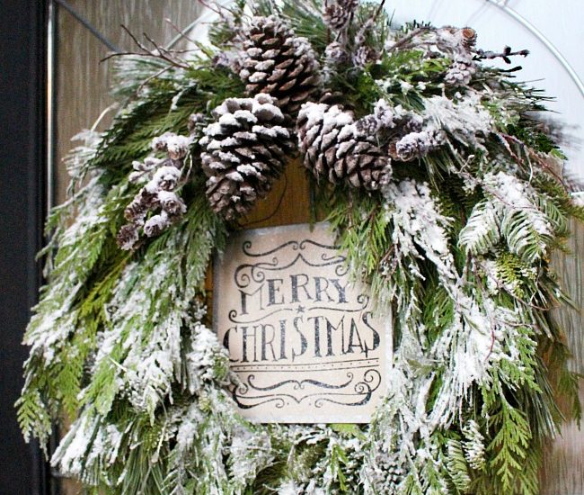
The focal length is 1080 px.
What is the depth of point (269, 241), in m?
1.162
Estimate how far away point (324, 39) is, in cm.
113.7
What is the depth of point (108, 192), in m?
1.221
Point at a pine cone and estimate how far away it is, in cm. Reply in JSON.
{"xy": [244, 153], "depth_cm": 108.8}
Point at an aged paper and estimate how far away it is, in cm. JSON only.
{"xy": [298, 328], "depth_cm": 113.2}
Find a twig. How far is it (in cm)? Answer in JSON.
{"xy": [500, 55], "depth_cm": 108.2}
